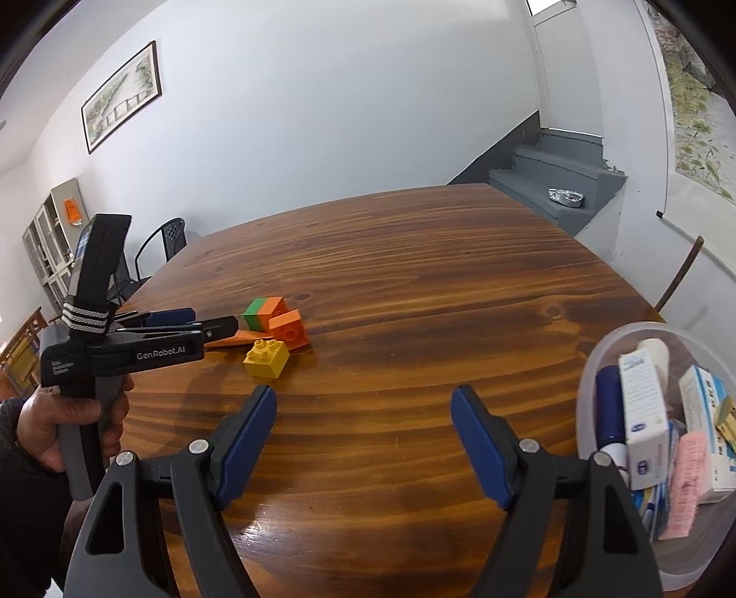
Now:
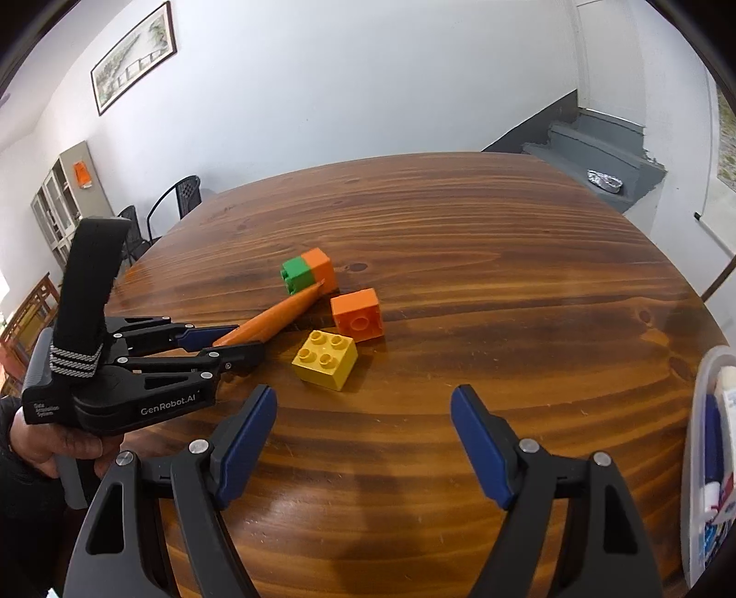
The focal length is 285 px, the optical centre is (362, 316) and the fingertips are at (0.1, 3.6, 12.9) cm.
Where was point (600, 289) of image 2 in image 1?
[510, 293]
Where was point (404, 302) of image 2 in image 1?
[330, 320]
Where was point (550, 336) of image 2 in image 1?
[447, 334]
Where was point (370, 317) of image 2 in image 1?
[297, 330]
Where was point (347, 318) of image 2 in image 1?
[280, 331]
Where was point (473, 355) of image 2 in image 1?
[375, 352]
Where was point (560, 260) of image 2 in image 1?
[476, 274]
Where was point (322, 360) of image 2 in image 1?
[263, 355]
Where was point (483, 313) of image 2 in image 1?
[391, 322]
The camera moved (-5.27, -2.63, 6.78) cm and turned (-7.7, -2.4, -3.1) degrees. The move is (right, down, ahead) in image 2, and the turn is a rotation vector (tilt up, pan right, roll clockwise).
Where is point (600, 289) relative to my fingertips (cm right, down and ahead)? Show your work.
In image 1: (510, 293)
Lens distortion: too large to triangulate
Depth by eye ~ 19.7 cm
Right of the camera ~ 22.3 cm
Down from the camera ~ -2.6 cm
Offset = (right, down, depth) - fingertips = (22.3, -2.6, 19.7) - (0.1, 3.6, 12.9) = (22.2, -6.2, 6.8) cm
Between the fingers? no
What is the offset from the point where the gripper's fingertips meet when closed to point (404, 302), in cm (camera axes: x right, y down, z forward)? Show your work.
In image 1: (330, 320)
Lens distortion: small
Corrected for the turn = (330, 320) rotated by (7.7, 2.4, 3.1) degrees = (343, 280)
Disparity in x = 343 - 404 = -61 px
Pixels from centre = 343 - 362 = -19 px
Depth = (focal length * move right - pixels from centre * move ahead) / disparity = (285 * (-5.27) - (-19) * 6.78) / (-61) = (-1501.95 - (-128.82)) / (-61) = -1373.13 / (-61) = 22.5 cm
Right of the camera = (x - centre x) * depth / focal length = (404 - 362) * 22.5 / 285 = 3.3 cm
Down from the camera = (y - centre y) * depth / focal length = (302 - 316) * 22.5 / 285 = -1.1 cm
Offset = (right, down, depth) - fingertips = (3.3, -1.1, 22.5) - (0.1, 3.6, 12.9) = (3.2, -4.7, 9.6) cm
Between the fingers? no
